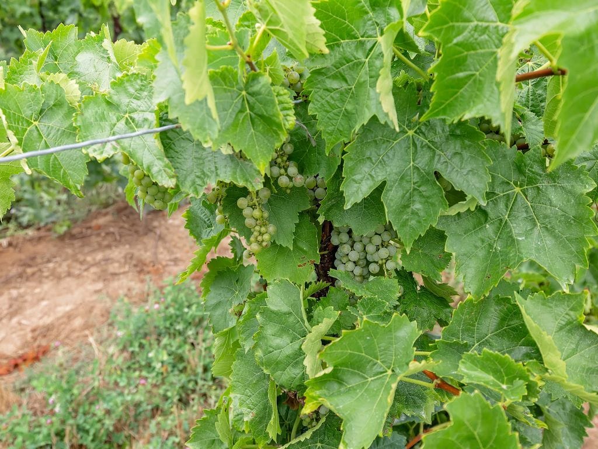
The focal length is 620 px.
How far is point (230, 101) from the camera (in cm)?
68.0
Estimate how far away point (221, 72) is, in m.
0.664
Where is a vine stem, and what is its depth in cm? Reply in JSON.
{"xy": [442, 383], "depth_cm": 73.4}
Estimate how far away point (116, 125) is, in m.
0.728
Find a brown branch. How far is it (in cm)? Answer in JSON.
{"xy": [539, 74], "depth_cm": 67.4}
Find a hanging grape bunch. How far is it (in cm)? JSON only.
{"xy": [257, 220], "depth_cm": 81.0}
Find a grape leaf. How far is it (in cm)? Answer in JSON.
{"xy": [414, 165], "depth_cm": 74.5}
